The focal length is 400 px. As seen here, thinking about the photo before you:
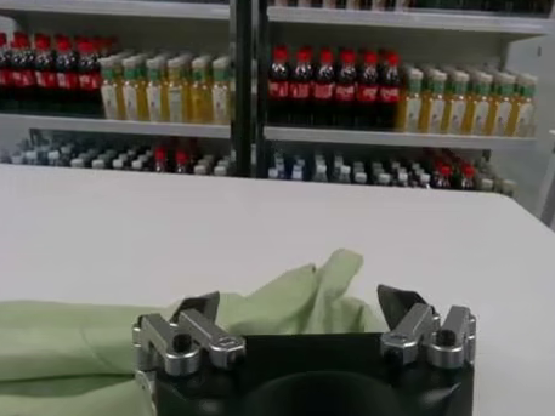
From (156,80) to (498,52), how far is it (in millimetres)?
1266

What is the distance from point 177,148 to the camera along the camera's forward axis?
1.486 metres

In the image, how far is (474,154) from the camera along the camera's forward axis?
152.6 cm

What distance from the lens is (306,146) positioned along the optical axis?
1.555 meters

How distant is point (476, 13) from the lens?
119.2 centimetres

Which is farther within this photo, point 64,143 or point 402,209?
point 64,143

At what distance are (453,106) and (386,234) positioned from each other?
95.7 cm

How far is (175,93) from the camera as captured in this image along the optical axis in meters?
1.312

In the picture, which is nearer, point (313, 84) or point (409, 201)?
point (409, 201)

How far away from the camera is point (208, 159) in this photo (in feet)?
4.860

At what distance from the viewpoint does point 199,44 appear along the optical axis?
1533 millimetres

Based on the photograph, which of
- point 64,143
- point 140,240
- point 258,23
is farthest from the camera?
point 64,143

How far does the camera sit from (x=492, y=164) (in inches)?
60.45

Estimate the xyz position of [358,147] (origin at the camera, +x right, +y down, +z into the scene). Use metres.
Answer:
(0.314, -0.233, 1.544)

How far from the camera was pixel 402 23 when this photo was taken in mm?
1204

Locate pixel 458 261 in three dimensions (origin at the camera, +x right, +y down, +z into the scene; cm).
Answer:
(19.6, 5.8, 42.8)

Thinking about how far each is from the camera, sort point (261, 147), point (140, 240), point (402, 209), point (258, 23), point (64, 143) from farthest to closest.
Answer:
point (64, 143), point (261, 147), point (258, 23), point (402, 209), point (140, 240)

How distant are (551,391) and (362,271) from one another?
18.2cm

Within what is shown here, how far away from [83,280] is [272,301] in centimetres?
18.1

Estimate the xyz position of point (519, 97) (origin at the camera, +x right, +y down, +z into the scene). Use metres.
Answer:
(0.764, -0.349, 1.243)

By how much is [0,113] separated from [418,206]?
4.633 ft

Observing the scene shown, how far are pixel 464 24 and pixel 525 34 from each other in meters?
0.340

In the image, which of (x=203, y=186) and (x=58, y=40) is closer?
(x=203, y=186)
